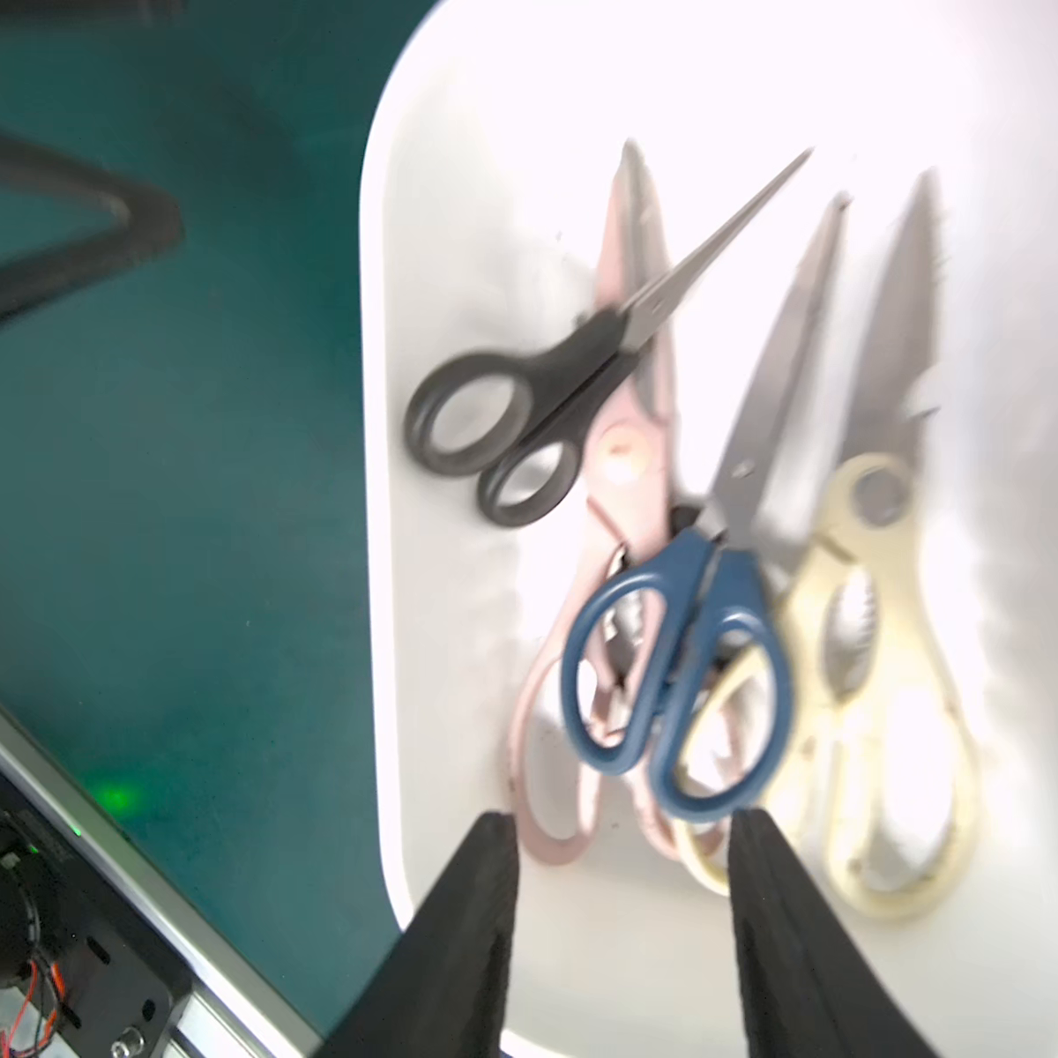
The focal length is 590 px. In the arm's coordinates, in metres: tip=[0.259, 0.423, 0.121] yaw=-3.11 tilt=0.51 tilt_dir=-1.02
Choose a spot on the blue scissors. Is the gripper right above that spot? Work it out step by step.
Blue scissors: pixel (704, 575)
Where the gripper would land: (667, 708)
Error right in the image ≈ 0.009 m
Error up in the image ≈ 0.035 m
Image right, in the arm's axes = (cos(yaw), sin(yaw)) = (cos(-3.11), sin(-3.11)) = (-1.000, -0.032)
Image up, in the arm's axes = (-sin(yaw), cos(yaw)) = (0.032, -1.000)
Move = error right * image right + error up * image up = 0.009 * (-1.000, -0.032) + 0.035 * (0.032, -1.000) = (-0.008, -0.035) m
Goal = tip + move = (0.259, 0.423) + (-0.008, -0.035) = (0.251, 0.388) m
Distance to move = sqrt((-0.008)^2 + (-0.035)^2) = 0.036 m
Lined up (within 0.02 m)? 0.036 >= 0.02, so no
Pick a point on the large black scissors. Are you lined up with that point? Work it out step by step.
Large black scissors: pixel (562, 380)
Where the gripper would land: (667, 708)
Error right in the image ≈ -0.030 m
Error up in the image ≈ 0.088 m
Image right, in the arm's axes = (cos(yaw), sin(yaw)) = (cos(-3.11), sin(-3.11)) = (-1.000, -0.032)
Image up, in the arm's axes = (-sin(yaw), cos(yaw)) = (0.032, -1.000)
Move = error right * image right + error up * image up = -0.030 * (-1.000, -0.032) + 0.088 * (0.032, -1.000) = (0.033, -0.087) m
Goal = tip + move = (0.259, 0.423) + (0.033, -0.087) = (0.292, 0.336) m
Distance to move = sqrt(0.033^2 + (-0.087)^2) = 0.093 m
Lined up (within 0.02 m)? 0.093 >= 0.02, so no
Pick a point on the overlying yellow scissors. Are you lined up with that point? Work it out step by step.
Overlying yellow scissors: pixel (862, 548)
Where the gripper would land: (667, 708)
Error right in the image ≈ 0.052 m
Error up in the image ≈ 0.043 m
Image right, in the arm's axes = (cos(yaw), sin(yaw)) = (cos(-3.11), sin(-3.11)) = (-1.000, -0.032)
Image up, in the arm's axes = (-sin(yaw), cos(yaw)) = (0.032, -1.000)
Move = error right * image right + error up * image up = 0.052 * (-1.000, -0.032) + 0.043 * (0.032, -1.000) = (-0.051, -0.045) m
Goal = tip + move = (0.259, 0.423) + (-0.051, -0.045) = (0.208, 0.378) m
Distance to move = sqrt((-0.051)^2 + (-0.045)^2) = 0.068 m
Lined up (within 0.02 m)? 0.068 >= 0.02, so no
